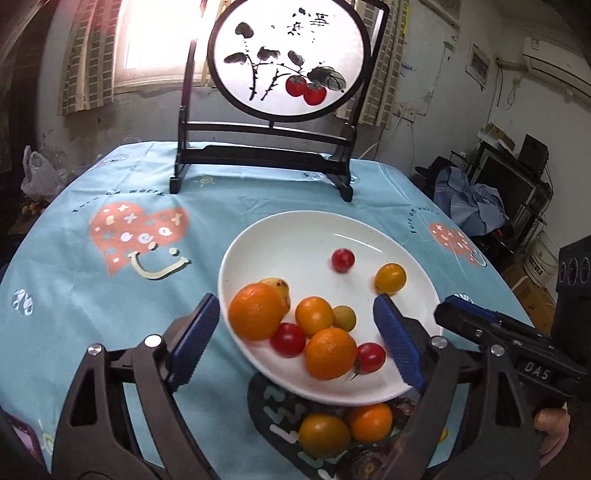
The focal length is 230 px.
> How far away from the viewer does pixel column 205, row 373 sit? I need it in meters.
0.156 meters
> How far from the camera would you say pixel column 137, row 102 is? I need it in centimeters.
72.6 centimeters
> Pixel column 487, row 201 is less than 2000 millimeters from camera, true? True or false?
True
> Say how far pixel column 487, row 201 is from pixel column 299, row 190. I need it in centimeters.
115.2 centimeters
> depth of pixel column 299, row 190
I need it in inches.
17.2 inches
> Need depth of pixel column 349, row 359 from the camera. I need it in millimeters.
158 millimeters
